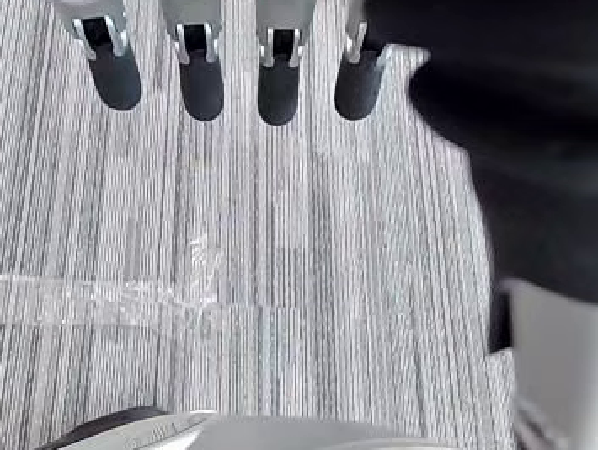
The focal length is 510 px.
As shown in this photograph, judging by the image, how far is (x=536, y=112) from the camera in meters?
0.066

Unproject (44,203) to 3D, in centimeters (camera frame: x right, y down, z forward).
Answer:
(-28.0, -2.4, 54.1)

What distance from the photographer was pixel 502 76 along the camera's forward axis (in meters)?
0.067

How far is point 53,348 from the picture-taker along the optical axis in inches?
20.25

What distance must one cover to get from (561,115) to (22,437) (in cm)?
56.8

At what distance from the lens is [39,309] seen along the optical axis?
0.517 meters

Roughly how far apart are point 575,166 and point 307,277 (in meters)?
0.580

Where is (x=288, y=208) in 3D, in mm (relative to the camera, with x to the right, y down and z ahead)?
(-14, -22, 653)

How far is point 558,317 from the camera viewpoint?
87 mm

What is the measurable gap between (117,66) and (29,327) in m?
0.443

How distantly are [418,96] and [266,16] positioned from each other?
0.082m

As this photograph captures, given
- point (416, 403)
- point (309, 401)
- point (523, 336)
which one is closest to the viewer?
point (523, 336)

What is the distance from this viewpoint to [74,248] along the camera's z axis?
21.34 inches

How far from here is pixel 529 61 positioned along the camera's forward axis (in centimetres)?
6.2

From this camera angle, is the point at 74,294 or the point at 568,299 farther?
the point at 74,294

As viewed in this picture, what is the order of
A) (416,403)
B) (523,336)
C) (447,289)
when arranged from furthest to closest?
(447,289), (416,403), (523,336)

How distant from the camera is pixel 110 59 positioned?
15.5 cm

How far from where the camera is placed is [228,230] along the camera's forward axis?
614mm

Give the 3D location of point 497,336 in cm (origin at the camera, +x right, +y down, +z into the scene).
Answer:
(3.8, 2.1, 10.1)

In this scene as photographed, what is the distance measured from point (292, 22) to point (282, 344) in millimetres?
509

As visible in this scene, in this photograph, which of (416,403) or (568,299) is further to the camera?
(416,403)

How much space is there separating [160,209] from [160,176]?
4.2 cm
